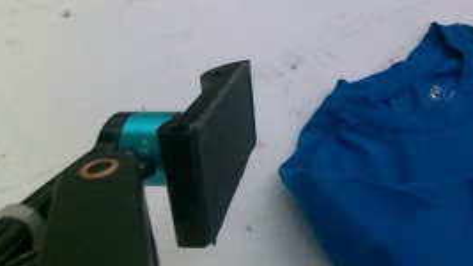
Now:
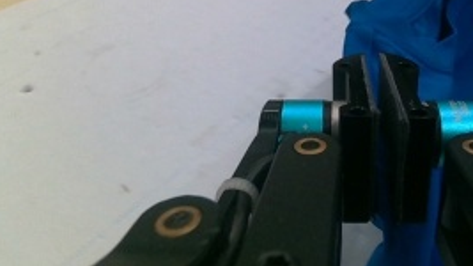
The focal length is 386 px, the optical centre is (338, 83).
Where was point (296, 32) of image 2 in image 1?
[314, 21]
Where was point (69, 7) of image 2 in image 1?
out of view
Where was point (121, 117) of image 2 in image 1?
[148, 54]
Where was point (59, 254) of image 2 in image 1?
[77, 148]
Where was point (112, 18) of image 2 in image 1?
out of view
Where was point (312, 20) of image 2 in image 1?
[330, 14]
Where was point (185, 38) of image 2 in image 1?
[214, 4]
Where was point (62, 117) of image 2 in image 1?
[95, 43]
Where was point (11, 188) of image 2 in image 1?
[41, 89]
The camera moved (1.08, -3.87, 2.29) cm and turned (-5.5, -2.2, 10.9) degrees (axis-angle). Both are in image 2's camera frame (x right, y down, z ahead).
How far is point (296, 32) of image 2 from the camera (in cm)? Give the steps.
Match in image 1: (314, 21)
Lens distortion: small
Without the rotation = (314, 21) rotated by (5.5, 2.2, -10.9) degrees = (313, -13)
Disparity in y = -13 - 32 = -45 px
Pixels from centre = -13 - 83 = -96 px
Depth = (focal length * move down - pixels from centre * move ahead) / disparity = (386 * (-3.87) - (-96) * 2.29) / (-45) = (-1493.82 - (-219.84)) / (-45) = -1273.98 / (-45) = 28.3 cm
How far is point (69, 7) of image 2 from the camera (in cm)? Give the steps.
Match in image 1: out of view, so can't triangulate
Estimated depth: about 28.3 cm
